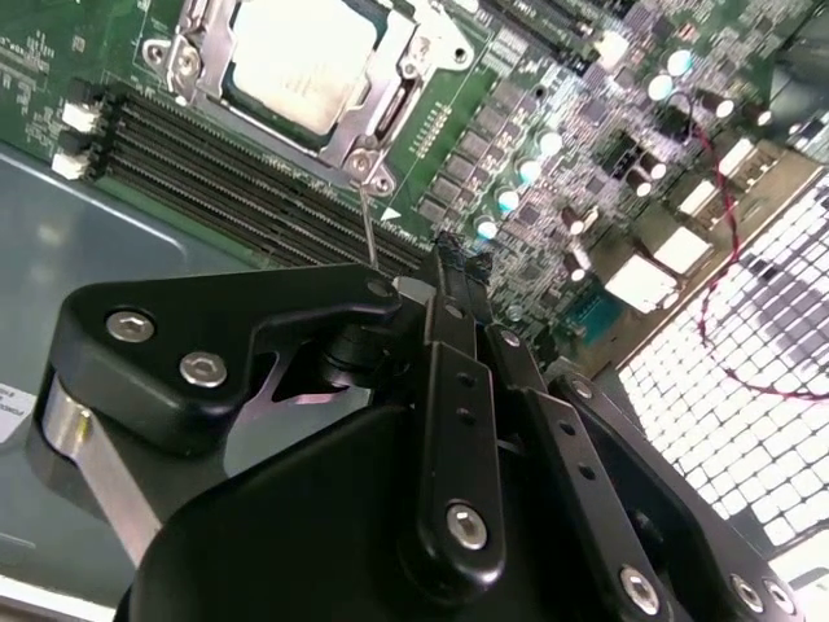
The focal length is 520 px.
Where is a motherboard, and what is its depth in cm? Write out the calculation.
Location: (527, 128)
Edges: (60, 173), (760, 173)
Size in pixels = 760 - 60 = 700 px
True size ≈ 25.8 cm
Depth = focal length * true size / size in pixels = 520 * 25.8 / 700 = 19.2 cm
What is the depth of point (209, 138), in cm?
19.7
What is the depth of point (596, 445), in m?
0.106
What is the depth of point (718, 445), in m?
0.154
